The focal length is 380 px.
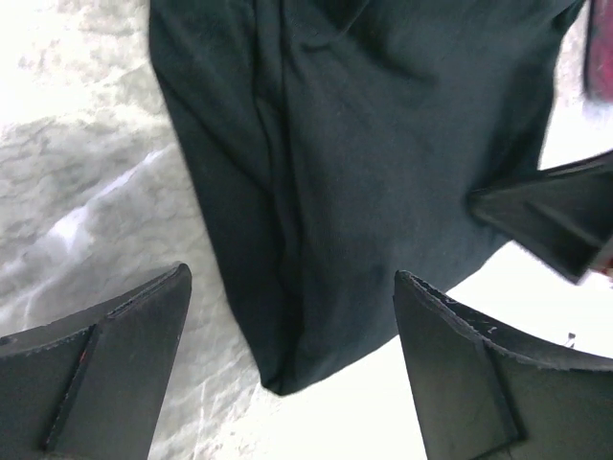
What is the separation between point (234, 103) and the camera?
142 millimetres

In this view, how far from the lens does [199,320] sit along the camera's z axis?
6.34 inches

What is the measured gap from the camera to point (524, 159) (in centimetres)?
27.3

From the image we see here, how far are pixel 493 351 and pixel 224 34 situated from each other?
13.2cm

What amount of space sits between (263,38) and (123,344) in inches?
4.59

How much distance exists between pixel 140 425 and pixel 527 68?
0.996ft

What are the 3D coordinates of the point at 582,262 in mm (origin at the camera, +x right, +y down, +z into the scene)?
(153, 16, 204)

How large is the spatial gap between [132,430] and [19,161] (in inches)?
3.37

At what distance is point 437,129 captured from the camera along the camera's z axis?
22.4cm

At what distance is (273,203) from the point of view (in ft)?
0.524

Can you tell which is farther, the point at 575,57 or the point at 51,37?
the point at 575,57

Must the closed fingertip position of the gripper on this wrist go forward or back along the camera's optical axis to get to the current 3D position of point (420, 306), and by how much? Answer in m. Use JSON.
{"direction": "back", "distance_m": 0.035}

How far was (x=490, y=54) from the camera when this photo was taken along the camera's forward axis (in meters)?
0.237

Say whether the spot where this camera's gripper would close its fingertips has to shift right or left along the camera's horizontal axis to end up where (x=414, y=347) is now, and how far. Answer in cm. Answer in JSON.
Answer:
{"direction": "right", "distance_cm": 4.1}

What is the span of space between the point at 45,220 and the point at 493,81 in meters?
0.263

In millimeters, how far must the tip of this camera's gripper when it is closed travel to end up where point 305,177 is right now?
41

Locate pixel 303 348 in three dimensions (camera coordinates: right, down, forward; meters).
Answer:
(-0.001, 0.052, 0.167)

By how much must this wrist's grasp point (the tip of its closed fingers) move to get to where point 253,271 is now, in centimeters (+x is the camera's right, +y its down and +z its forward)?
(-1.7, 0.0, 1.9)

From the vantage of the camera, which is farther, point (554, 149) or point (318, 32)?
point (554, 149)

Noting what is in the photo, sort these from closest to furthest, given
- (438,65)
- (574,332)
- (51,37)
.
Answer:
(51,37) < (438,65) < (574,332)

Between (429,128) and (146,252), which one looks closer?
(146,252)

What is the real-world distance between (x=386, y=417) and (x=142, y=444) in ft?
0.710

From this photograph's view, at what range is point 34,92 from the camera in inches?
4.37

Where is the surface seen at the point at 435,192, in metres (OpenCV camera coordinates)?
(0.079, -0.024, 0.227)

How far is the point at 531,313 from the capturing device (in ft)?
1.546

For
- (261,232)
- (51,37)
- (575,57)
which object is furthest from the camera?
(575,57)

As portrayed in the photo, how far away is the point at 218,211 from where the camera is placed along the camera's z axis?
0.507ft
